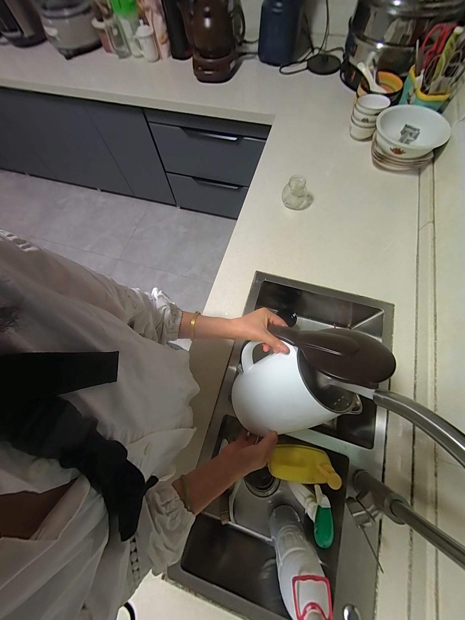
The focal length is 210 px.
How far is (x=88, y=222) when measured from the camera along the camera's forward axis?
1704mm

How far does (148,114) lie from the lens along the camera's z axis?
106.5cm

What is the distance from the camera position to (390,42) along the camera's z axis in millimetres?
816

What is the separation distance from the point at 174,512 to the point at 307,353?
311mm

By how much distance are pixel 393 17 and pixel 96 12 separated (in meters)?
1.297

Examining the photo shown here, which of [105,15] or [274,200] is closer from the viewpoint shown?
[274,200]

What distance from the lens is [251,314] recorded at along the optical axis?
0.417 metres

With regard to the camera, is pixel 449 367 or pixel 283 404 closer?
pixel 283 404

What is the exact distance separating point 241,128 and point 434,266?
3.308ft

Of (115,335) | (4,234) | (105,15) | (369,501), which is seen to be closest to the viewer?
(4,234)

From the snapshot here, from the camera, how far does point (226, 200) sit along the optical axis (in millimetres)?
1479

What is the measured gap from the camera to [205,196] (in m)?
1.524

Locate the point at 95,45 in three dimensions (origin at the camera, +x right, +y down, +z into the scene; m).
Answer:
(-0.693, -1.337, 1.077)

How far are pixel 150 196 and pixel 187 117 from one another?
2.589 ft

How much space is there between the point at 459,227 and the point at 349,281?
28.1 centimetres

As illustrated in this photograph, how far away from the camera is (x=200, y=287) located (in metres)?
1.494

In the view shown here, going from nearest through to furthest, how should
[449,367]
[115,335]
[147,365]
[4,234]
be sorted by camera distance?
[4,234] → [115,335] → [147,365] → [449,367]

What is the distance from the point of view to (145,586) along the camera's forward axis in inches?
16.86

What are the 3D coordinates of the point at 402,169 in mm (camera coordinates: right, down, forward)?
(602, -497, 755)

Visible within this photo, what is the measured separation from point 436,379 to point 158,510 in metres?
0.632

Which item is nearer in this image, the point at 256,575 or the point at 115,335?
the point at 115,335

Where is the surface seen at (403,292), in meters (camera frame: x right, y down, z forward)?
(0.503, -0.053, 0.627)

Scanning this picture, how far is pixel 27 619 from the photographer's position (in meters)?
0.149
